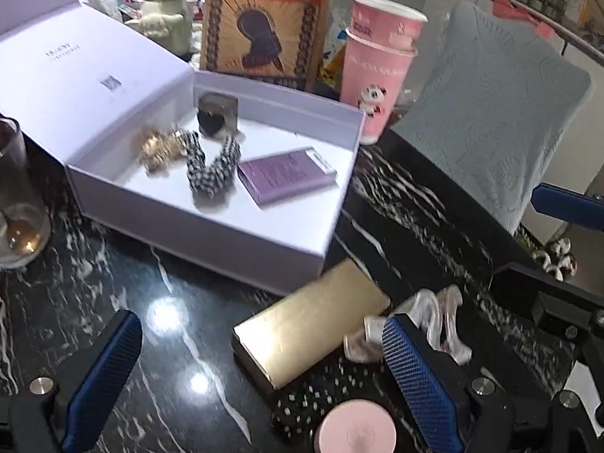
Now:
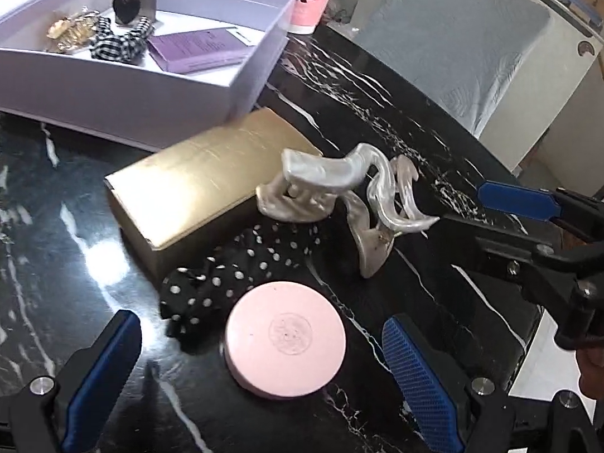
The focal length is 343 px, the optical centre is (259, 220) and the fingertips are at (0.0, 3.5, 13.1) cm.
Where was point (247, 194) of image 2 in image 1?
[337, 343]
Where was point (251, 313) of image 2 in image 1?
[335, 423]
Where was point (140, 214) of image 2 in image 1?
[262, 360]
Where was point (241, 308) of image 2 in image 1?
[328, 420]
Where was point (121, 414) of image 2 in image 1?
out of view
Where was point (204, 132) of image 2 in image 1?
[302, 288]
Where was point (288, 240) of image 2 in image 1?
[361, 368]
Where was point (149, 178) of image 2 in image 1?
[266, 331]
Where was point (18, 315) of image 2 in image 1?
[155, 418]
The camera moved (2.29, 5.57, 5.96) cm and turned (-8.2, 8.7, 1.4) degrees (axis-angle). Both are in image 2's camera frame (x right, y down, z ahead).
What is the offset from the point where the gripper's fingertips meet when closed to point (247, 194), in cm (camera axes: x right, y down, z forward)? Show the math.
Same point in image 1: (337, 343)
Lens distortion: too large to triangulate
Depth ≈ 14.9 cm
Right of the camera = (x - centre x) * depth / focal length = (247 - 259) * 14.9 / 343 = -0.5 cm
Down from the camera = (y - centre y) * depth / focal length = (194 - 220) * 14.9 / 343 = -1.1 cm
Offset = (right, down, depth) - fingertips = (-0.5, -1.1, 14.9) - (0.0, 3.5, 13.1) = (-0.5, -4.6, 1.8) cm
Is that point where the fingertips would close? no
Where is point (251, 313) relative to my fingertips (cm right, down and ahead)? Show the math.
Same point in image 1: (335, 423)
Lens distortion: too large to triangulate
Depth ≈ 13.3 cm
Right of the camera = (x - centre x) * depth / focal length = (251 - 259) * 13.3 / 343 = -0.3 cm
Down from the camera = (y - centre y) * depth / focal length = (313 - 220) * 13.3 / 343 = 3.6 cm
Offset = (right, down, depth) - fingertips = (-0.3, 3.6, 13.3) - (0.0, 3.5, 13.1) = (-0.3, 0.1, 0.2) cm
Is that point where the fingertips would close? yes
